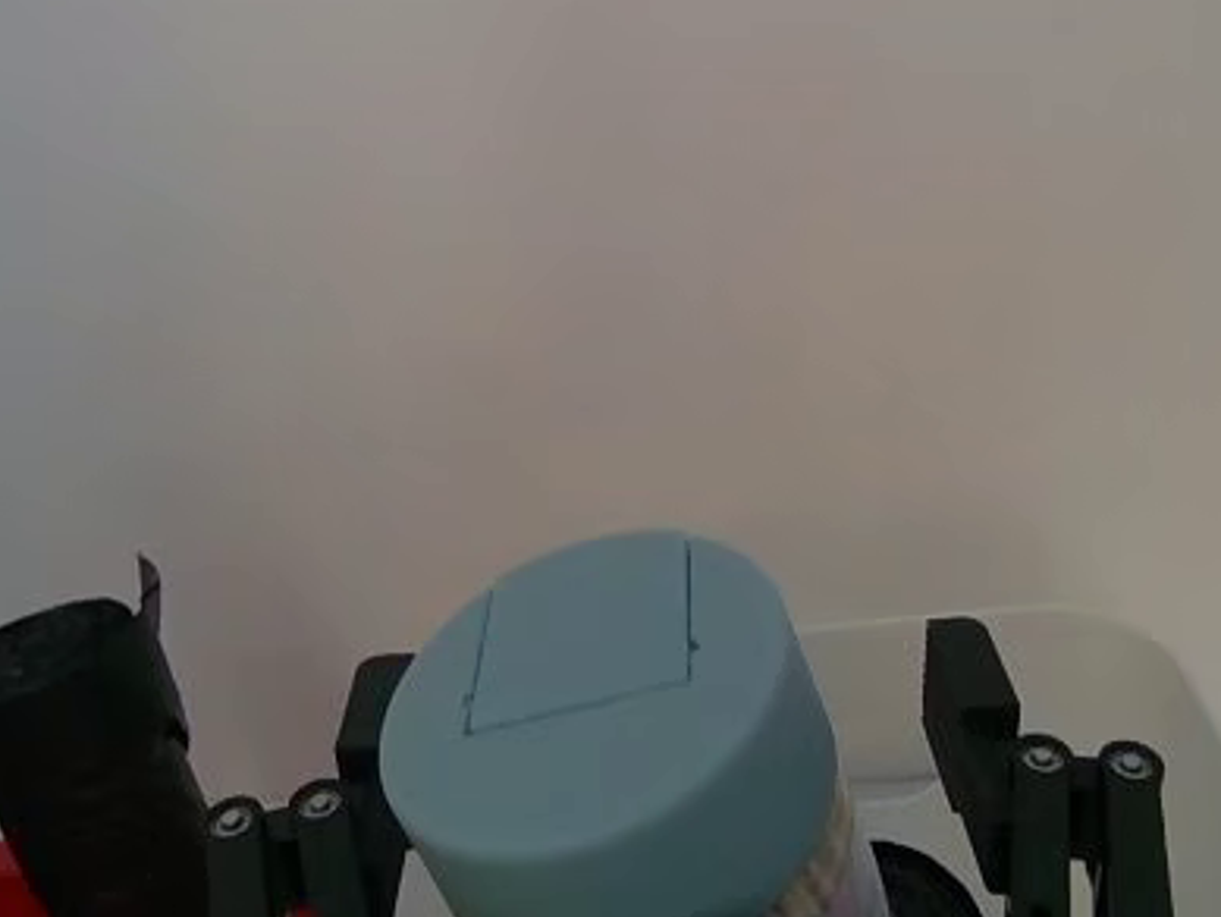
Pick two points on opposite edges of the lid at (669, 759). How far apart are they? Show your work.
Physical span ≈ 4.5 cm
Opposite edges: (408, 840), (825, 712)
Span in the image = sqrt((825 - 408)^2 + (840 - 712)^2) = 436 px
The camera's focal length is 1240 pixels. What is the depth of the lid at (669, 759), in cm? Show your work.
Distance from the camera = focal length * physical span / span in the image = 1240 * 4.5 / 436 = 12.8 cm
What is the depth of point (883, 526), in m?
0.390
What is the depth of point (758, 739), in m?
0.122
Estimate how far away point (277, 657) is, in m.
0.449
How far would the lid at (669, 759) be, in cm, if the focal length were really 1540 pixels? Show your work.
Distance from the camera = focal length * physical span / span in the image = 1540 * 4.5 / 436 = 15.9 cm
